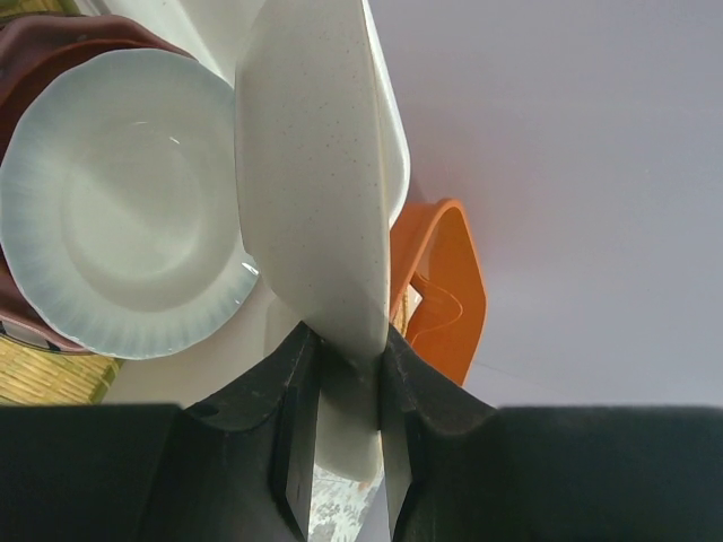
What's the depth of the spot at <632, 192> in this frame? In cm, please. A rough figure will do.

The depth is 44 centimetres.

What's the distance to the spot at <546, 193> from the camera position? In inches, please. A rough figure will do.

The depth is 20 inches.

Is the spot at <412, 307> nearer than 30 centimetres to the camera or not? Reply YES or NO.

NO

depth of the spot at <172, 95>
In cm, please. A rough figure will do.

I'd estimate 25 centimetres.

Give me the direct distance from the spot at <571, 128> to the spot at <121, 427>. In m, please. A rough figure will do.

Somewhere around 0.47 metres.

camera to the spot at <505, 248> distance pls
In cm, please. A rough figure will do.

Around 64 centimetres.

